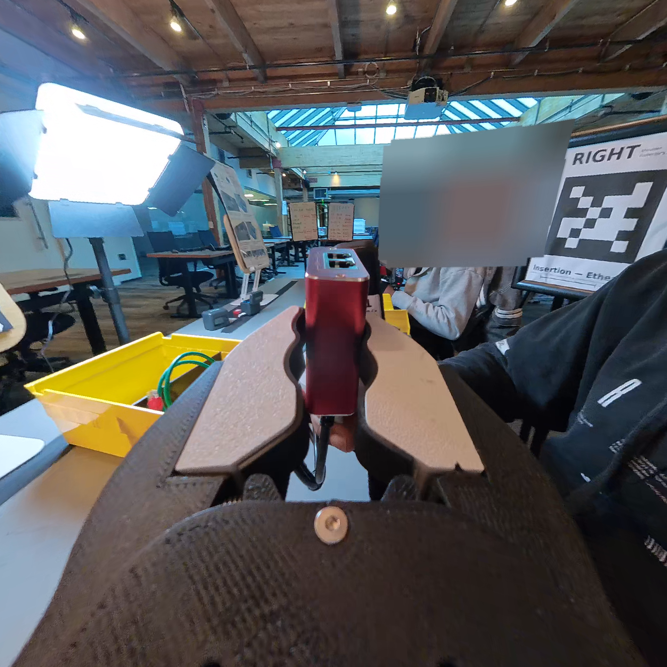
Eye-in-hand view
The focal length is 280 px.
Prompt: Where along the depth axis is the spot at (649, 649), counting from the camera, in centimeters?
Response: About 17.0 cm

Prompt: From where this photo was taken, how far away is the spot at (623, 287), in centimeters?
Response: About 28.5 cm

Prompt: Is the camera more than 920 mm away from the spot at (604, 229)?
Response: No

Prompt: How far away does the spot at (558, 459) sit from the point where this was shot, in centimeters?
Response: About 27.6 cm

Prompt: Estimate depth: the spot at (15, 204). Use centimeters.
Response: About 380.6 cm

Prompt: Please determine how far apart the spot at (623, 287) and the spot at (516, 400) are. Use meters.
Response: About 0.180 m

